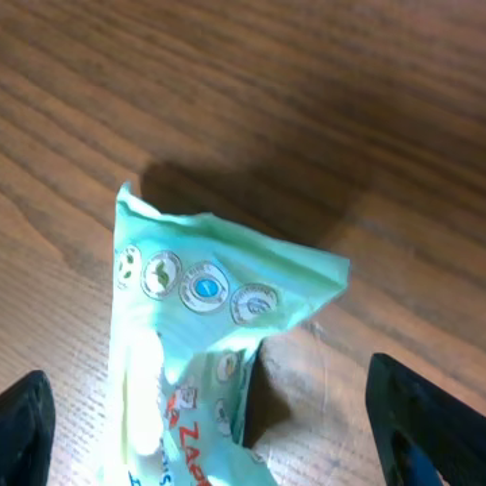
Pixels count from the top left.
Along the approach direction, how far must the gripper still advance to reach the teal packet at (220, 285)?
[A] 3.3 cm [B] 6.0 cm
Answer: [A] 3.3 cm
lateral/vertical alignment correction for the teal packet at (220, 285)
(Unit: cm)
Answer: right: 0.6 cm, then up: 1.0 cm
